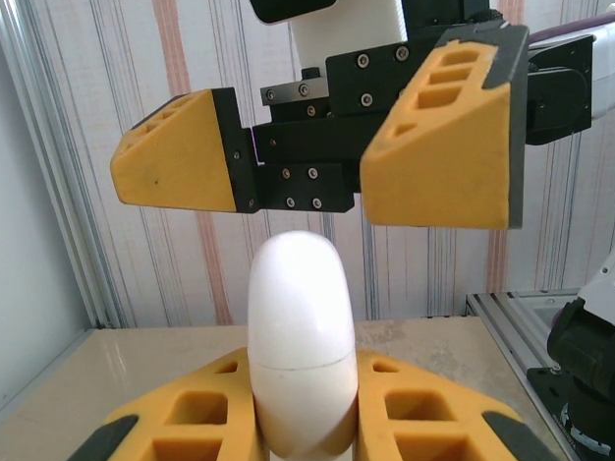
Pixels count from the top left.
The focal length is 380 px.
The smooth white case at (x=300, y=338) from the surface at (x=178, y=400), distance?
1. 1.6 in 2. 1.0 in
2. 1.0 in
What distance is there between the surface at (x=329, y=366) and the surface at (x=320, y=131)?
1. 5.0 in 2. 2.8 in
1. 5.0 in
Can you tell how far the smooth white case at (x=300, y=338) is from the camera?
1. 1.7 in 2. 2.6 in
2. 2.6 in
Estimate the true distance between the surface at (x=512, y=136) and the surface at (x=283, y=134).
1. 4.5 in 2. 7.1 in
1. 4.5 in
Of the two, the surface at (x=329, y=366) and the surface at (x=283, y=134), which is closest to the camera?
1. the surface at (x=283, y=134) 2. the surface at (x=329, y=366)
2. the surface at (x=329, y=366)
Next: depth of the surface at (x=27, y=30) minus depth of the surface at (x=512, y=136).
1. 44.7 in 2. 21.0 in
2. 21.0 in
distance from camera to the surface at (x=320, y=131)?
1. 10.6 in 2. 6.8 in
2. 6.8 in
